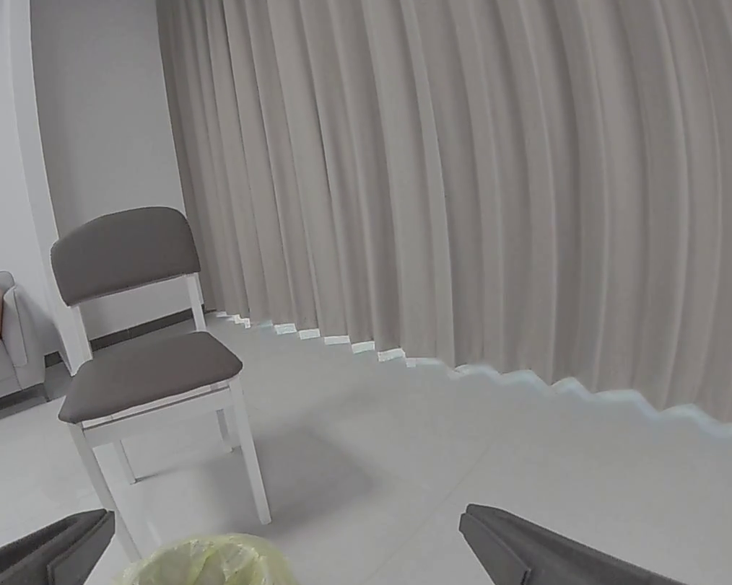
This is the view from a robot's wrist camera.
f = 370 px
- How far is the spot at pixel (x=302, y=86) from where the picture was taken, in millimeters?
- About 1794 millimeters
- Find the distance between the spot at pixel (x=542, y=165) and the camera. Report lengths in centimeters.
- About 120 centimeters
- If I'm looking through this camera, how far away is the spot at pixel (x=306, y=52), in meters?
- About 1.75 meters
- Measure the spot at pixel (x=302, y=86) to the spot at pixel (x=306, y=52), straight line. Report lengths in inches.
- About 7 inches
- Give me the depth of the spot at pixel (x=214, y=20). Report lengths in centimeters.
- About 205 centimeters
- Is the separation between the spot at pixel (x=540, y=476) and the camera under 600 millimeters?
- Nope
